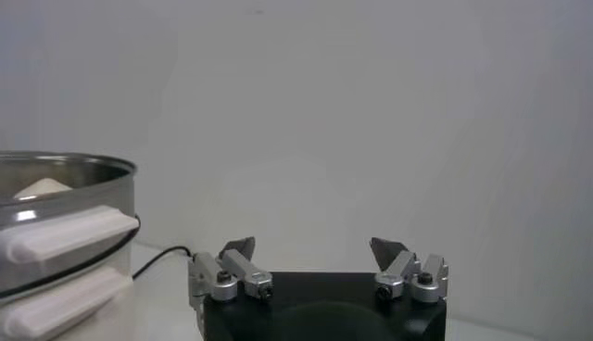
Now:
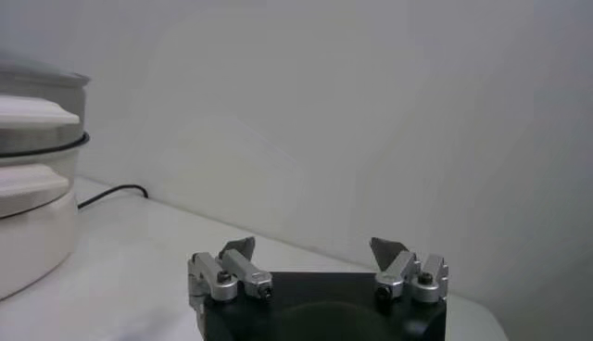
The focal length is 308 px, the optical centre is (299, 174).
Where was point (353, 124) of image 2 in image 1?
[392, 167]
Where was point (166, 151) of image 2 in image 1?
[206, 209]
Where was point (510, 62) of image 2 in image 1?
[552, 88]
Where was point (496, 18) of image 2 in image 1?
[530, 46]
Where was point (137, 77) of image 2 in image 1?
[172, 141]
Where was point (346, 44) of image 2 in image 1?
[374, 89]
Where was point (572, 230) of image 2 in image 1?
out of view
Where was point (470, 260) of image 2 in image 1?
[537, 296]
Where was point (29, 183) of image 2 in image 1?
[102, 292]
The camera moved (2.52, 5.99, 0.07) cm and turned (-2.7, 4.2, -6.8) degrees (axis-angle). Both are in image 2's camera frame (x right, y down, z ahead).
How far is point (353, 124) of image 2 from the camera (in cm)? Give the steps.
Same point in image 1: (392, 167)
Lens distortion: small
With the camera's turn undone = (392, 167) rotated by (2.7, -4.2, 6.8) degrees = (369, 162)
Parallax in y = 162 − 124 = 38 px
Pixels from centre = 162 − 174 = -12 px
Depth = (focal length × move down − pixels from centre × move ahead) / parallax = (308 × 5.99 − (-12) × 0.07) / 38 = (1844.92 − (-0.84)) / 38 = 1845.76 / 38 = 48.6 cm
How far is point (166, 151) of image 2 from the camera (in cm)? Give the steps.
Same point in image 1: (206, 209)
Lens distortion: small
With the camera's turn undone = (206, 209) rotated by (2.7, -4.2, 6.8) degrees = (178, 182)
Parallax in y = 182 − 151 = 31 px
Pixels from centre = 182 − 174 = 8 px
Depth = (focal length × move down − pixels from centre × move ahead) / parallax = (308 × 5.99 − 8 × 0.07) / 31 = (1844.92 − 0.56) / 31 = 1844.36 / 31 = 59.5 cm
